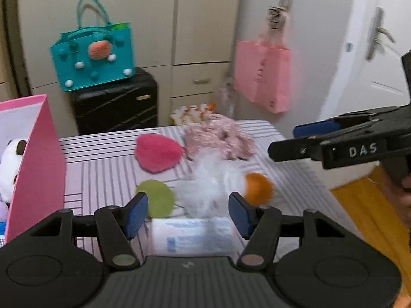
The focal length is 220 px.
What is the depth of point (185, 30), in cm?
95.2
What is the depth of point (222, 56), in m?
1.129
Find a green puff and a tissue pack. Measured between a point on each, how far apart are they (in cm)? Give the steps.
Green puff: pixel (158, 199), depth ≈ 22.0 cm
Tissue pack: pixel (193, 235), depth ≈ 19.6 cm
Gap across the image ≈ 4.6 cm
Depth gap = 22.0 - 19.6 = 2.4 cm
Total distance = √(gap across the image² + depth gap²) = √(4.6² + 2.4²) = 5.2 cm
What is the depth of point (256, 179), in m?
0.248
